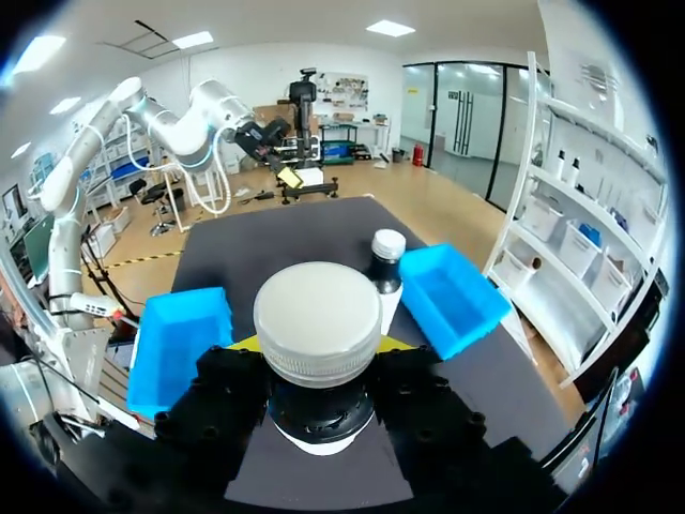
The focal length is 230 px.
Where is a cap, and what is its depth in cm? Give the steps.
Position in the image: (389, 245)
Opposite edges: (371, 244), (405, 244)
Apparent span = 405 − 371 = 34 px
Physical span ≈ 4.1 cm
Distance from the camera = focal length × physical span ÷ apparent span = 230 × 4.1 ÷ 34 = 27.7 cm
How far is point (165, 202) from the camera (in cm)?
221.5
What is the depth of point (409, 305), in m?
0.419
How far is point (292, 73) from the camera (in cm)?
311.5
